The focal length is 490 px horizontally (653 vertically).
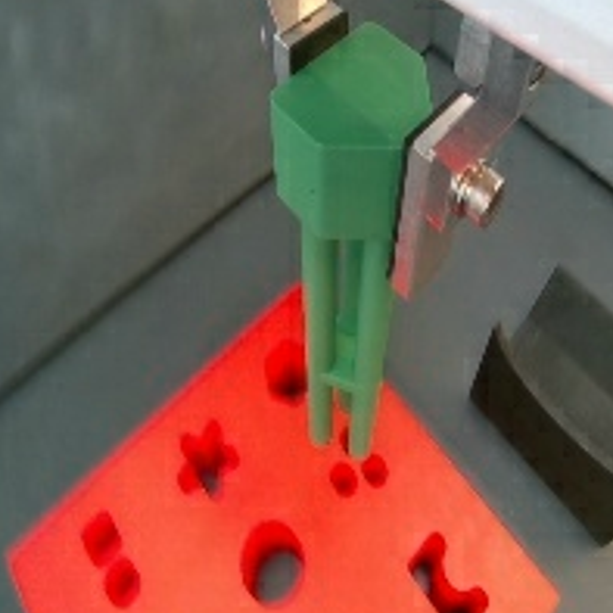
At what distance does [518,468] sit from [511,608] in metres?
0.099

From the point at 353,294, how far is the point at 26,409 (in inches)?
12.57

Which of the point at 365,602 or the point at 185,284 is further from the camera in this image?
the point at 185,284

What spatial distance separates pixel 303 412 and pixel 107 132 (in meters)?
0.245

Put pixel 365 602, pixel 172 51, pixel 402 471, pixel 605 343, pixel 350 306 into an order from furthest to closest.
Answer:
pixel 172 51 > pixel 605 343 > pixel 402 471 > pixel 365 602 > pixel 350 306

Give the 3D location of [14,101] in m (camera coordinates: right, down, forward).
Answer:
(-0.222, -0.117, 0.380)

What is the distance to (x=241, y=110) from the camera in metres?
0.458

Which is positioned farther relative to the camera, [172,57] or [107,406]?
[172,57]

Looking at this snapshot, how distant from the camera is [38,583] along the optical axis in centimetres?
28.5

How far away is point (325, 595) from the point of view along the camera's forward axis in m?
0.271

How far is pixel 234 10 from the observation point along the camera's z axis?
1.472ft

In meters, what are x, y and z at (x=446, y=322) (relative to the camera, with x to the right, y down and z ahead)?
(0.117, 0.010, 0.401)

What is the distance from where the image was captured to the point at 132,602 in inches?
10.91

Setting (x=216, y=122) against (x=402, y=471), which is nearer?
(x=402, y=471)

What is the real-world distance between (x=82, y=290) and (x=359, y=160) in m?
0.353

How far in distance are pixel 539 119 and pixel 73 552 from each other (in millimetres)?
491

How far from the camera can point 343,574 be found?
27.6cm

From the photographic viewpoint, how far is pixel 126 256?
42.3cm

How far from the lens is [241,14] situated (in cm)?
45.1

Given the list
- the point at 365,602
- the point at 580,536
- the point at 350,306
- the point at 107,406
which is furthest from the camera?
the point at 107,406

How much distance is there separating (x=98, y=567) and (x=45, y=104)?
267mm

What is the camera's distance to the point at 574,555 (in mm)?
316

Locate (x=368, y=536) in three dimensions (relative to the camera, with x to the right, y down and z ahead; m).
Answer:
(0.037, 0.101, 0.284)
